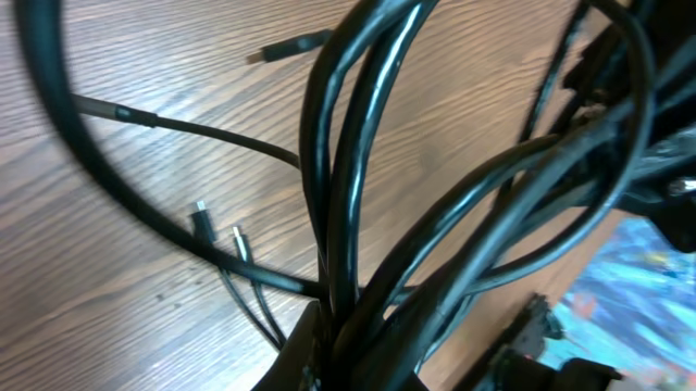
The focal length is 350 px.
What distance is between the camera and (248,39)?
0.346 meters

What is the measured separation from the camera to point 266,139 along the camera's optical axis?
35.6 centimetres

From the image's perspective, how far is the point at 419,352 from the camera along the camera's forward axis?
68 mm

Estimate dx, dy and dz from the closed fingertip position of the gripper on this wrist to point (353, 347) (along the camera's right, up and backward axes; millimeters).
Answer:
(2, 1, 19)

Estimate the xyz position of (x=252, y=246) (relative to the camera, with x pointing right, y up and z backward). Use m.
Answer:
(-0.095, -0.049, -0.348)

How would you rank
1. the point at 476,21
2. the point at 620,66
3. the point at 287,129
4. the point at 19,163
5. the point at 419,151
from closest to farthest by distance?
the point at 620,66
the point at 19,163
the point at 287,129
the point at 419,151
the point at 476,21

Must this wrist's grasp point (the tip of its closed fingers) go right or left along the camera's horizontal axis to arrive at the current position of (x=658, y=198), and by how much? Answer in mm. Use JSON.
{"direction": "right", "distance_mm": 120}

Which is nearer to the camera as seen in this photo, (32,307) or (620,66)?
(620,66)

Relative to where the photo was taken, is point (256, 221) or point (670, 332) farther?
point (670, 332)

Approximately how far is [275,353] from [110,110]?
0.889 feet

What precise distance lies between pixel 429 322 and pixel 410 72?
432 millimetres

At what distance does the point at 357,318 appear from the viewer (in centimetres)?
7.8

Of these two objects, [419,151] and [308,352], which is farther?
[419,151]

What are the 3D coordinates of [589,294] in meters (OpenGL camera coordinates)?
(0.695, -0.286, -1.010)

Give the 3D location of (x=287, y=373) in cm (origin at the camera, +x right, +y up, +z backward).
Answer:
(-1.0, -3.0, -5.9)

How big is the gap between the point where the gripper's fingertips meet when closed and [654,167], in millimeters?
127

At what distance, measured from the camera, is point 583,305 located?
40.80 inches

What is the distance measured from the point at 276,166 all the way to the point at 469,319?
1.184 ft

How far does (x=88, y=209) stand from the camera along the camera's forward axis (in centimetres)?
27.9

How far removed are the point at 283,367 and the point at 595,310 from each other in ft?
4.042

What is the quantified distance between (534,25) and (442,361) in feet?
1.874

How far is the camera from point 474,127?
0.521 metres

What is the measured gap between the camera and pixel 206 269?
0.325 meters

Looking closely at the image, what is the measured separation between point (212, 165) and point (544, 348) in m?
0.583

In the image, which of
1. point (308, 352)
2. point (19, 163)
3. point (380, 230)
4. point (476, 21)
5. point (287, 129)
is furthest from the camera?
point (476, 21)

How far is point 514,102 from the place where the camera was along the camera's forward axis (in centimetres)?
57.5

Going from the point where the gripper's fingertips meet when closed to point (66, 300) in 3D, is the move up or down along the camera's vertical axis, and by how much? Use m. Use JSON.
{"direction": "down", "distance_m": 0.047}
